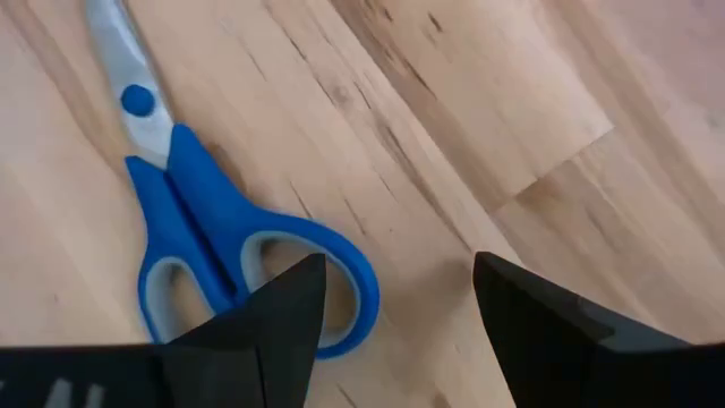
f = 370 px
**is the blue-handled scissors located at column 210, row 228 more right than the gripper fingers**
no

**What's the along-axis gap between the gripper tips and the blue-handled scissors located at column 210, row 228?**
Still 12 millimetres.

